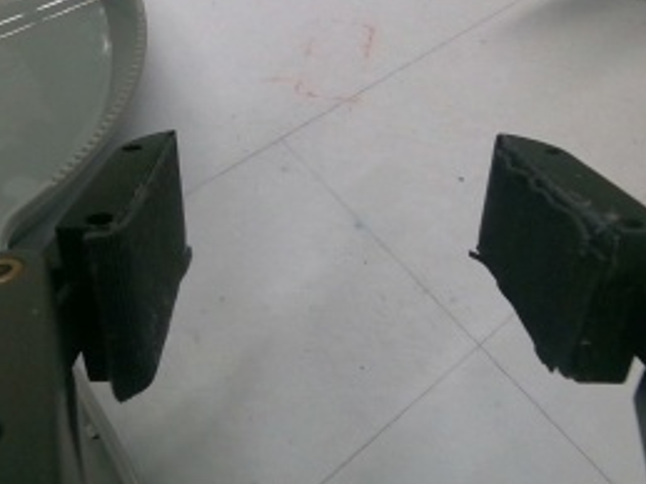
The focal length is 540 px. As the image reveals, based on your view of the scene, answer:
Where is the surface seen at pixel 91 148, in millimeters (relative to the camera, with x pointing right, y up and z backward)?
(-68, 28, -156)

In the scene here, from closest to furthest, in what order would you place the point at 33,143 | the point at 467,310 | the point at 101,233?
the point at 101,233
the point at 467,310
the point at 33,143

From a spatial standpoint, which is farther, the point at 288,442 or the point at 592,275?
the point at 288,442

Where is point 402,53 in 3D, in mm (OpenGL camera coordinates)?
(31, 74, -212)

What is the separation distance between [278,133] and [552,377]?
115mm

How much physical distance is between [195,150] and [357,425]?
0.103 metres

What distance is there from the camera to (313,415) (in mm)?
144

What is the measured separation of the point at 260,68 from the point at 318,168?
0.169ft

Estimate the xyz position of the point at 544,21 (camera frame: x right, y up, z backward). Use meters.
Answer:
(0.092, 0.092, -0.225)

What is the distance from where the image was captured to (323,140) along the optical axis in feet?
0.619

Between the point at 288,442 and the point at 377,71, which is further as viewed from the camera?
the point at 377,71

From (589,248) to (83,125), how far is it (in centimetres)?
16.8

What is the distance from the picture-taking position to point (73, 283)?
78mm

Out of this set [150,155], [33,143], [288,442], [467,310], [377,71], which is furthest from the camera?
[377,71]

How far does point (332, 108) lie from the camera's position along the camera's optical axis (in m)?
0.196

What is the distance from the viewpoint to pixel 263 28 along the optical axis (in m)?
0.215

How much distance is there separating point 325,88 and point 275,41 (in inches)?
1.25

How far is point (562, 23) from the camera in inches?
8.82

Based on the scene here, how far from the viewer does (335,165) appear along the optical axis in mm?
184

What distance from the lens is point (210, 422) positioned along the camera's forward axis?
14.2cm

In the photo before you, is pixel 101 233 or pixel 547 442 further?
pixel 547 442

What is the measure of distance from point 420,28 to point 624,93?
8.2 cm

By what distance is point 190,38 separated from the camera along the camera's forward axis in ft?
0.690
